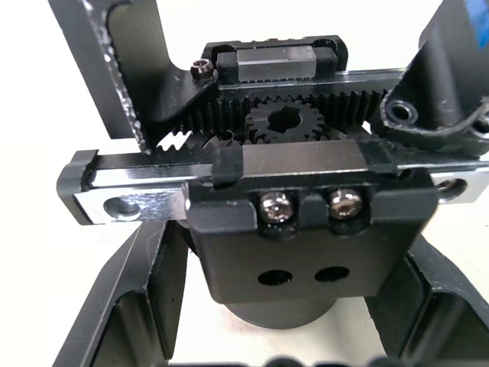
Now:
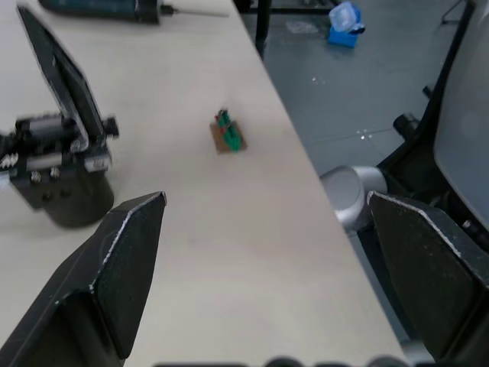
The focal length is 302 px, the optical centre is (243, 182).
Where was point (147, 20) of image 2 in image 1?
out of view
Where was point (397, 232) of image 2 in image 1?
on the gripper
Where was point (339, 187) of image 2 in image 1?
out of view
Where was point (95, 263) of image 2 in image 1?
on the gripper
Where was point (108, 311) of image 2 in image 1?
on the gripper
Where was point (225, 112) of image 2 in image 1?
out of view
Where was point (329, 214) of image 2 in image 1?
out of view
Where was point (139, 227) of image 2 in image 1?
on the gripper
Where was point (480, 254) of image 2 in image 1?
on the gripper
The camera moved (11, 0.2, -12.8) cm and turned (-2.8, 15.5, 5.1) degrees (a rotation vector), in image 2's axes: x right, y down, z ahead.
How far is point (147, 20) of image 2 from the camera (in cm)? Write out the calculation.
Same point in image 1: out of view, so can't triangulate
Depth ≈ 42.4 cm
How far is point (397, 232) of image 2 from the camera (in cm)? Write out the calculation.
Same point in image 1: it moves with the camera, so can't triangulate
Depth ≈ 8.3 cm
